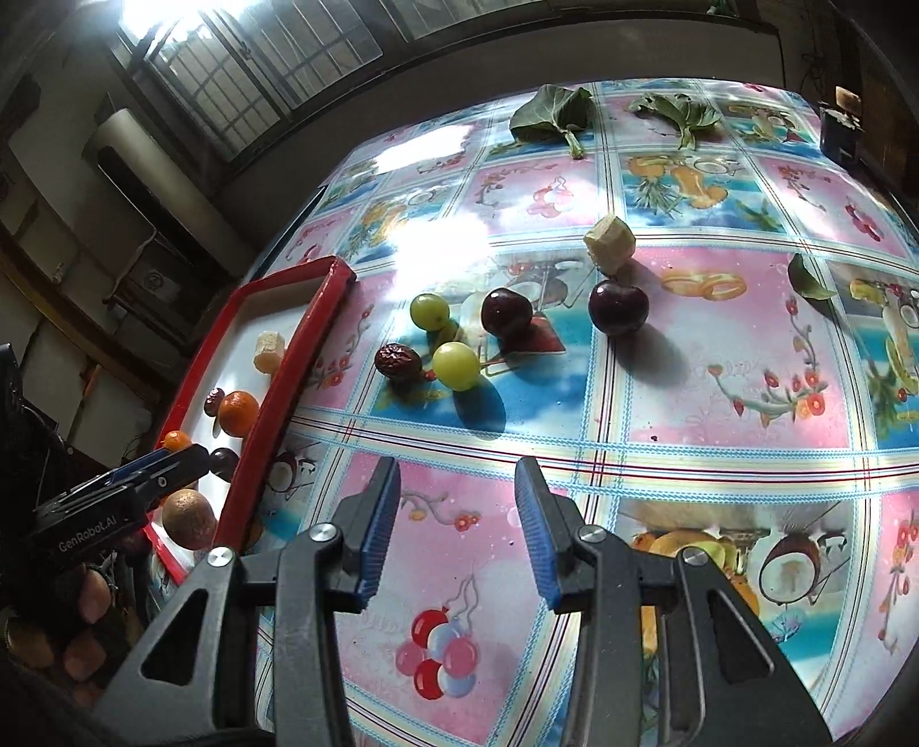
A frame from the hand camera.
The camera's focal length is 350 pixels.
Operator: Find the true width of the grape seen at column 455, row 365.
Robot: Approx. 2.4cm
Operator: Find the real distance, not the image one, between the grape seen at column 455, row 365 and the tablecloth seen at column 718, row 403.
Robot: Approx. 12.9cm
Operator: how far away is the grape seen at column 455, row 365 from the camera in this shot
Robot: Approx. 17.6cm
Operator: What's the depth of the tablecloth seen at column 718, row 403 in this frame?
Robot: Approx. 12.7cm
